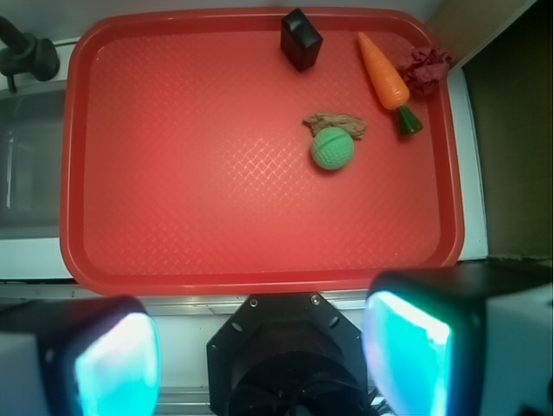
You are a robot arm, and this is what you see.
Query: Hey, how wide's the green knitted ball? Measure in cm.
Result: About 4.1 cm
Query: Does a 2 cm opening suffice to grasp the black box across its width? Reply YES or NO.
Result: NO
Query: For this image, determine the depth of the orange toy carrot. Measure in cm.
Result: About 29.2 cm
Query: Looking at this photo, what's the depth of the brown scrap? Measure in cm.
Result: About 28.8 cm
